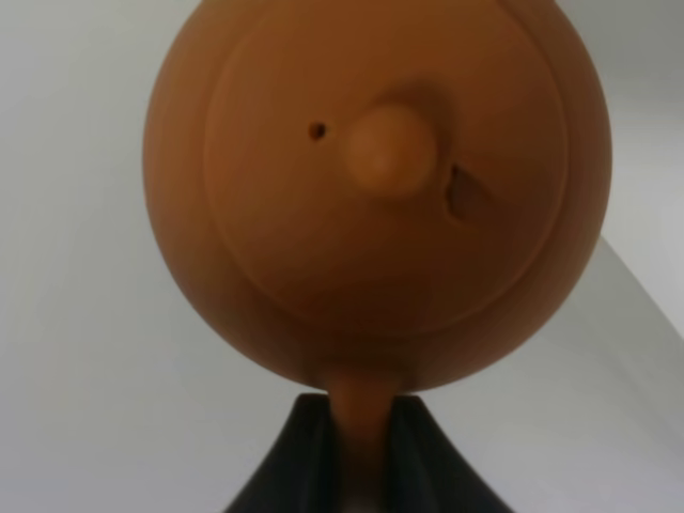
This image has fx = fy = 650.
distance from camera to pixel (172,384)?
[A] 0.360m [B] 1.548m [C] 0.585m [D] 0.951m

A

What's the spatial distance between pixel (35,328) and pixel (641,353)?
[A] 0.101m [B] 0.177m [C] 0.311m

C

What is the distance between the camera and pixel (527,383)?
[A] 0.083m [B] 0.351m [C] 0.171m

B

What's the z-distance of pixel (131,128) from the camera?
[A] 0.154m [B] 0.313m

B

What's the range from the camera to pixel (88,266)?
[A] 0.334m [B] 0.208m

A

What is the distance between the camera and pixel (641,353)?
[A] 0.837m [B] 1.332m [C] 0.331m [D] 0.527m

C

